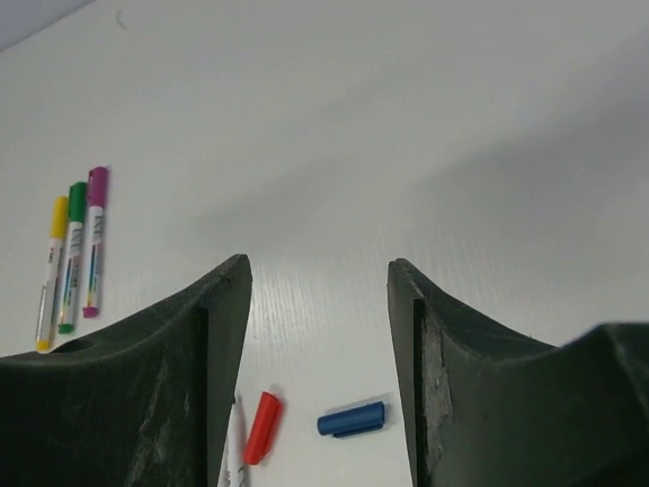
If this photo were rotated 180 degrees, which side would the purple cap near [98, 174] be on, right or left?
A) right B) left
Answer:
A
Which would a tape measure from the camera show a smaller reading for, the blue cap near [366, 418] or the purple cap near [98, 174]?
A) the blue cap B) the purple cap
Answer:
A
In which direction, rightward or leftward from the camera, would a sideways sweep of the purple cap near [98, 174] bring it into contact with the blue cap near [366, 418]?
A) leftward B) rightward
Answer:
B
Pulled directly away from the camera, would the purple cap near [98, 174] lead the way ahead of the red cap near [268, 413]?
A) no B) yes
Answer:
B
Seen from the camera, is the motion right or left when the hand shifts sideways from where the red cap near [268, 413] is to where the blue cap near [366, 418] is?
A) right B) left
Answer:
A
